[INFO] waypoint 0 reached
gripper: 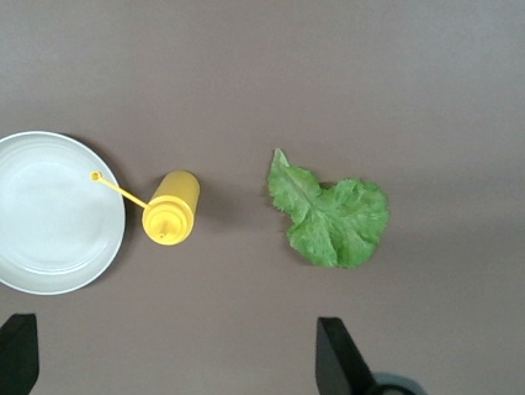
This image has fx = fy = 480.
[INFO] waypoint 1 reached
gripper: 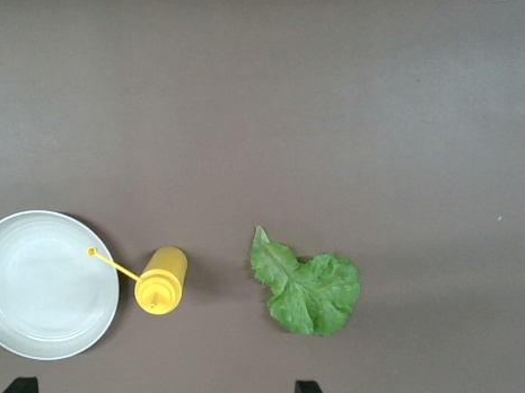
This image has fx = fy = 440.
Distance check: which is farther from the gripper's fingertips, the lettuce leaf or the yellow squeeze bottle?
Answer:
the lettuce leaf
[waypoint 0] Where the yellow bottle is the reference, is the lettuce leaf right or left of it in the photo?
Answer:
right
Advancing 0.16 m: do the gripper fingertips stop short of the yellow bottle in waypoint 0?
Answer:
yes
